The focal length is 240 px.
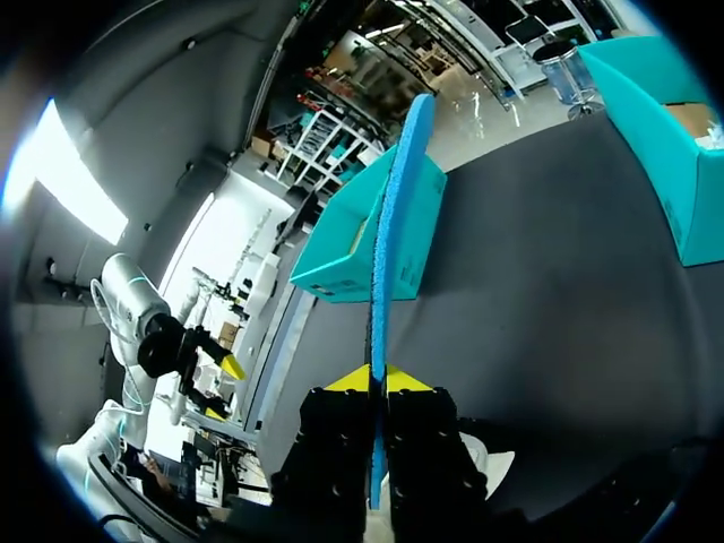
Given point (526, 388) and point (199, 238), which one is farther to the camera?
point (199, 238)

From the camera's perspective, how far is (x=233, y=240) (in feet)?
12.99

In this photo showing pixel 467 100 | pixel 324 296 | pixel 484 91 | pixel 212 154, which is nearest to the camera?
pixel 324 296

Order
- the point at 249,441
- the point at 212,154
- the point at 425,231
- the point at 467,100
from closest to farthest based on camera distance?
1. the point at 425,231
2. the point at 249,441
3. the point at 467,100
4. the point at 212,154

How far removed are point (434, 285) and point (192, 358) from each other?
16.11 inches

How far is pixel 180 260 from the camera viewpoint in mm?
3343

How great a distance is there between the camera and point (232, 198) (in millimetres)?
3982

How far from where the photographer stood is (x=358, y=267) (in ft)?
1.17

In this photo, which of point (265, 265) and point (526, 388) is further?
point (265, 265)

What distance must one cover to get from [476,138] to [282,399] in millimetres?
2589

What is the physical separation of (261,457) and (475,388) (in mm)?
817

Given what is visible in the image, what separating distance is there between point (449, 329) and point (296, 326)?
0.66 m

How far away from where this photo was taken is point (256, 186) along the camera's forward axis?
417.2cm

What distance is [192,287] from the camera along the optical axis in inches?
46.91

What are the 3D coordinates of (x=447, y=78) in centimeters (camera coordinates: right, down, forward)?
(160.6, -476.3, 400.0)

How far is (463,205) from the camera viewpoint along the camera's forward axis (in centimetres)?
41.2

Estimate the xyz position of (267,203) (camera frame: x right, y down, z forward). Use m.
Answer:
(-2.321, -1.559, 4.354)

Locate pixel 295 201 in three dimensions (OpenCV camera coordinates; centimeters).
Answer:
(-165.0, -150.4, 429.8)

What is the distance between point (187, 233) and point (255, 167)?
1.97m

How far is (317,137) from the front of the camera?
119.45 inches

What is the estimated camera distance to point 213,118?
2.67m

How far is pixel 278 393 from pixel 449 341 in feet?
2.20

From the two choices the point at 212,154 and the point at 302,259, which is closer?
the point at 302,259
